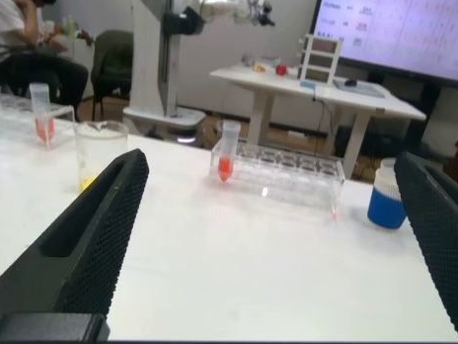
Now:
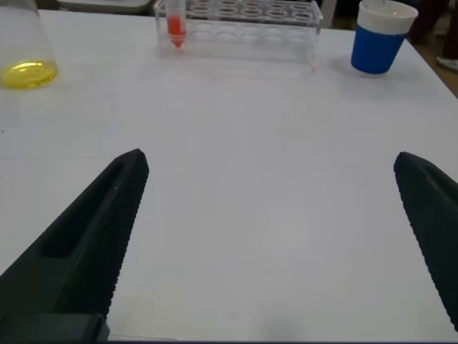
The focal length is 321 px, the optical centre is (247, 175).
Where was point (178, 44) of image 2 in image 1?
[224, 179]
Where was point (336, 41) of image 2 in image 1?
[357, 192]
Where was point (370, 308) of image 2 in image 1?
out of view
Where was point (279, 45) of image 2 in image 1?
[307, 192]
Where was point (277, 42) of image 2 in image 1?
[306, 189]
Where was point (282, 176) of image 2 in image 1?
[298, 313]
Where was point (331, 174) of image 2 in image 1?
[341, 319]
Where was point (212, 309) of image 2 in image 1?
out of view
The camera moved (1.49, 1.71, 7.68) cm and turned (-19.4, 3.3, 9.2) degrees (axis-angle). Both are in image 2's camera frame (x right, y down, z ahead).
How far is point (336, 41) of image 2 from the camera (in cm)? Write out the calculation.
In image 1: (357, 192)
Lens distortion: small
Without the rotation = (357, 192) rotated by (19.4, -3.3, -9.2) degrees = (334, 65)
Disparity in y = 65 - 41 = 24 px
Pixels from centre = 65 - 175 = -110 px
Depth = (focal length * move down - pixels from centre * move ahead) / disparity = (321 * 1.71 - (-110) * 7.68) / 24 = (548.91 - (-844.8)) / 24 = 1393.71 / 24 = 58.1 cm
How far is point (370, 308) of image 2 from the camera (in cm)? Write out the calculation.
In image 1: out of view, so can't triangulate
Depth ≈ 23.1 cm
